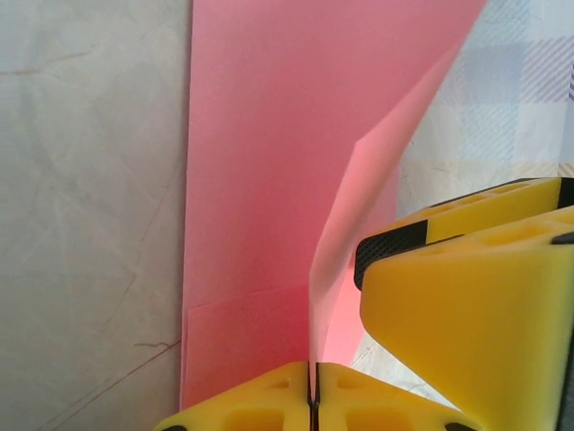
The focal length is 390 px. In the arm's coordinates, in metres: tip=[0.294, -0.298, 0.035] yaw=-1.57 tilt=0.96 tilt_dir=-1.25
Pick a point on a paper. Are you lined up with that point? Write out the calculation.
Paper: pixel (312, 91)
Spot straight below the gripper: (270, 365)
Error right in the image: about 0.016 m
Error up in the image: about 0.069 m
Image right, in the arm's axes = (cos(yaw), sin(yaw)) = (cos(-1.57), sin(-1.57)) = (0.001, -1.000)
Image up, in the arm's axes = (-sin(yaw), cos(yaw)) = (1.000, 0.001)
Move = error right * image right + error up * image up = 0.016 * (0.001, -1.000) + 0.069 * (1.000, 0.001) = (0.069, -0.016) m
Goal = tip + move = (0.294, -0.298) + (0.069, -0.016) = (0.363, -0.314) m
Distance to move = sqrt(0.069^2 + (-0.016)^2) = 0.071 m
Lined up (within 0.02 m)? 0.071 >= 0.02, so no
